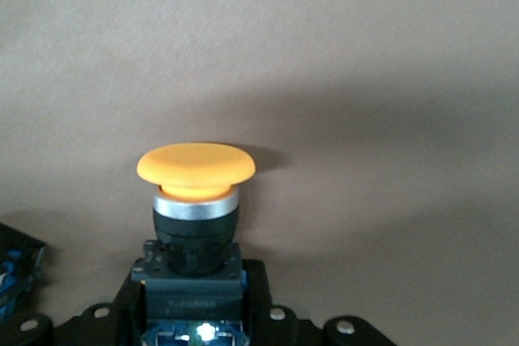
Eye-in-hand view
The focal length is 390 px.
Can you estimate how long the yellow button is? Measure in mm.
38
